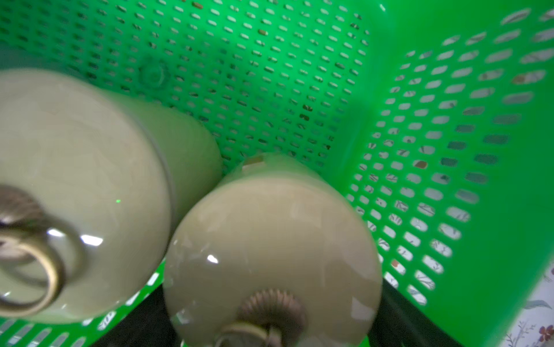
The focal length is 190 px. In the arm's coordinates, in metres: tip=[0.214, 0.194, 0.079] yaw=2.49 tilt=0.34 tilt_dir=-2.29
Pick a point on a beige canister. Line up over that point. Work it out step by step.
Beige canister: pixel (270, 234)
Going straight down, the gripper lands at: (274, 225)
Gap right in the image ≈ -0.003 m
Gap up in the image ≈ 0.035 m (measured parallel to the ground, though from here the point appears below the landing spot)
Image right, in the arm's axes = (cos(yaw), sin(yaw)) = (cos(2.49), sin(2.49)) = (-0.795, 0.606)
Image up, in the arm's axes = (-sin(yaw), cos(yaw)) = (-0.606, -0.795)
Move = gap right × image right + gap up × image up = -0.003 × (-0.795, 0.606) + 0.035 × (-0.606, -0.795) = (-0.019, -0.030) m
Goal = tip + move = (0.214, 0.194) + (-0.019, -0.030) = (0.195, 0.164) m
Distance to move = √((-0.019)² + (-0.030)²) = 0.036 m
Already lined up (within 0.02 m)? 0.036 ≥ 0.02, so no
